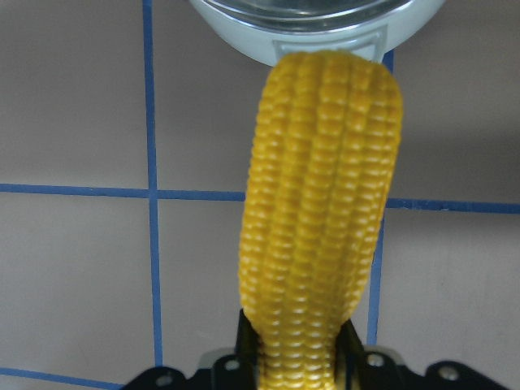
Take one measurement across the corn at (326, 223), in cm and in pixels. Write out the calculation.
Real size ≈ 4.6 cm
Opposite edges: (244, 212), (377, 231)
Apparent size = √((377 - 244)² + (231 - 212)²) = 134 px
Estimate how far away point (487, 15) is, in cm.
33.0
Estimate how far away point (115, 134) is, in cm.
40.5
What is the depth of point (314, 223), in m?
0.12
